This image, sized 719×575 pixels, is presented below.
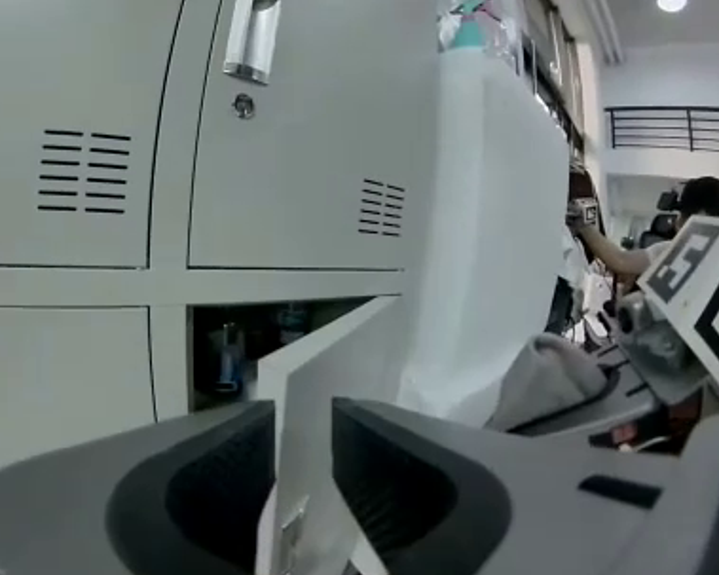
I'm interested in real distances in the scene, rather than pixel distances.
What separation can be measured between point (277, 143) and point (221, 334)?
0.938ft

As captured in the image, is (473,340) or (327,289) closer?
(327,289)

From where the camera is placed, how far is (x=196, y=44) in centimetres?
15.8

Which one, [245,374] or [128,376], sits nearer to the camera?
[128,376]

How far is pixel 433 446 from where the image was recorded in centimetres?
6.9

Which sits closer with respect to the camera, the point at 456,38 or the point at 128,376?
the point at 128,376

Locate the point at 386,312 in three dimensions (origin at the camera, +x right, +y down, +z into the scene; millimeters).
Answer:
(32, 30, 347)

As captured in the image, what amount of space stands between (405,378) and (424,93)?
417 millimetres

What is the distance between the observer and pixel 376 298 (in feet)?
1.156

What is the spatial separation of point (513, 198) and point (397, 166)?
0.757 feet

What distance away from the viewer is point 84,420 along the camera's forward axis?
165 millimetres

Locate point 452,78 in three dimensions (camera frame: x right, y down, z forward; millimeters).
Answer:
(143, -292, 348)

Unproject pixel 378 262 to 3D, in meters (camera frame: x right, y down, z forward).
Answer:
(0.023, -0.029, 0.340)

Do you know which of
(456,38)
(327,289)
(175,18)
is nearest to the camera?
(175,18)

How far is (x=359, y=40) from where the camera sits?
25.5cm

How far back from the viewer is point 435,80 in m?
0.350

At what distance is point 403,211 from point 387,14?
25.3 centimetres

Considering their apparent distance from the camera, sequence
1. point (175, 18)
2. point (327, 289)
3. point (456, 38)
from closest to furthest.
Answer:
point (175, 18) < point (327, 289) < point (456, 38)

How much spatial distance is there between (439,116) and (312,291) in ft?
1.006

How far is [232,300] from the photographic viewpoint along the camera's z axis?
0.234m

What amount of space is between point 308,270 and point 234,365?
0.221 metres

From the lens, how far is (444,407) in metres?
0.411

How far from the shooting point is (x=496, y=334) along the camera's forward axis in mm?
503
